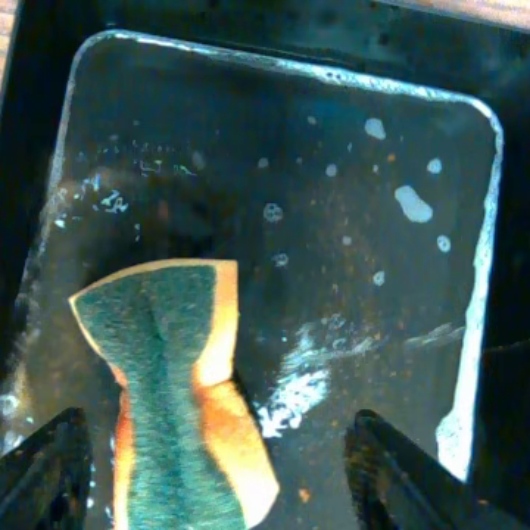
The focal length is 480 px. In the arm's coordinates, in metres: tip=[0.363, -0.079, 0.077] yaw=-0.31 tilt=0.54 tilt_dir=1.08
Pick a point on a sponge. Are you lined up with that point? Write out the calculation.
Sponge: pixel (158, 311)
Spot straight below the gripper: (198, 387)
Gap right in the picture ≈ -0.013 m
Gap up in the picture ≈ 0.023 m
Picture right, in the arm's axes = (cos(yaw), sin(yaw)) = (cos(-0.31), sin(-0.31)) = (0.952, -0.305)
Picture up, in the arm's axes = (-sin(yaw), cos(yaw)) = (0.305, 0.952)
Move = gap right × picture right + gap up × picture up = -0.013 × (0.952, -0.305) + 0.023 × (0.305, 0.952) = (-0.005, 0.026) m
Target = tip + move = (0.363, -0.079) + (-0.005, 0.026) = (0.358, -0.053) m
Distance to move = √((-0.005)² + 0.026²) = 0.026 m
Lined up (within 0.02 m)? 0.026 ≥ 0.02, so no
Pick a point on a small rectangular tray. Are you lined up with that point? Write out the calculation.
Small rectangular tray: pixel (305, 215)
Spot straight below the gripper: (198, 387)
Gap right in the picture ≈ 0.042 m
Gap up in the picture ≈ 0.060 m
Picture right, in the arm's axes = (cos(yaw), sin(yaw)) = (cos(-0.31), sin(-0.31)) = (0.952, -0.305)
Picture up, in the arm's axes = (-sin(yaw), cos(yaw)) = (0.305, 0.952)
Move = gap right × picture right + gap up × picture up = 0.042 × (0.952, -0.305) + 0.060 × (0.305, 0.952) = (0.058, 0.044) m
Target = tip + move = (0.363, -0.079) + (0.058, 0.044) = (0.421, -0.035) m
Distance to move = √(0.058² + 0.044²) = 0.073 m
Lined up (within 0.02 m)? 0.073 ≥ 0.02, so no
